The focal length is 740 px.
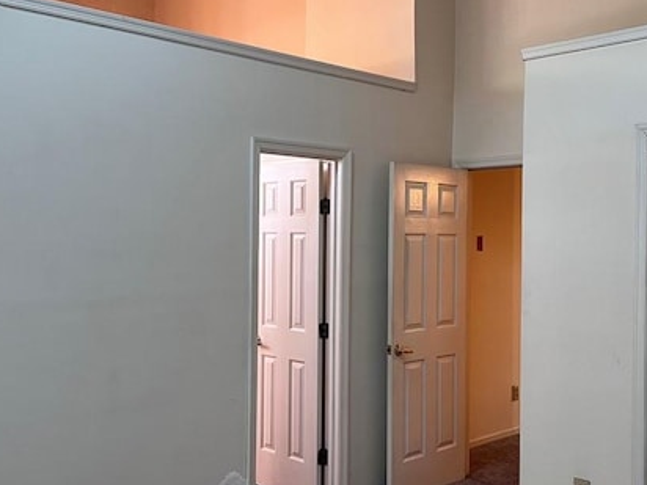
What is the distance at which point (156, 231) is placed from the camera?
320cm

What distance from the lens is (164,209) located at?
3.22 meters

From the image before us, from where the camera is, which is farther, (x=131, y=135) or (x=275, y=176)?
(x=275, y=176)

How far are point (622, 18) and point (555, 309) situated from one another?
1643mm

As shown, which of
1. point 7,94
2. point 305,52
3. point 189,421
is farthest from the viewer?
point 305,52

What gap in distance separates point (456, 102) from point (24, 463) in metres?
3.24

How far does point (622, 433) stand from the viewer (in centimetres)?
329

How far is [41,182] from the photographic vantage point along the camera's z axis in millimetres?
2859

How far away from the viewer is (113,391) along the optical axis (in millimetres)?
3079

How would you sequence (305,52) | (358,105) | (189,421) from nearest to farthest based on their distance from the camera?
1. (189,421)
2. (358,105)
3. (305,52)

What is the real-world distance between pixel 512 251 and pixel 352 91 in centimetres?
234

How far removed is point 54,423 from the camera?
2.91 meters

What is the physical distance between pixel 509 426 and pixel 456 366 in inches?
59.5

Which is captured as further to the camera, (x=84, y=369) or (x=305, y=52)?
(x=305, y=52)

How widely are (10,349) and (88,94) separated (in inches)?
41.8

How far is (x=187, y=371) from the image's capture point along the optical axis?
3327mm

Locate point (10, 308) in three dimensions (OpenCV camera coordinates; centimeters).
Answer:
(-120, 25, 278)

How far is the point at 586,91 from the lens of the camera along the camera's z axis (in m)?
3.42

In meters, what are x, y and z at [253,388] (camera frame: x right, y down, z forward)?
(-0.34, 0.71, 3.58)

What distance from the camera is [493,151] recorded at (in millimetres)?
4485

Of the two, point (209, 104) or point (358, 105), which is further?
point (358, 105)

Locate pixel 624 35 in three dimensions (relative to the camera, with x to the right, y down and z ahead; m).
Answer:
(1.33, -0.92, 3.28)

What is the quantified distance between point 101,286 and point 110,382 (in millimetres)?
407
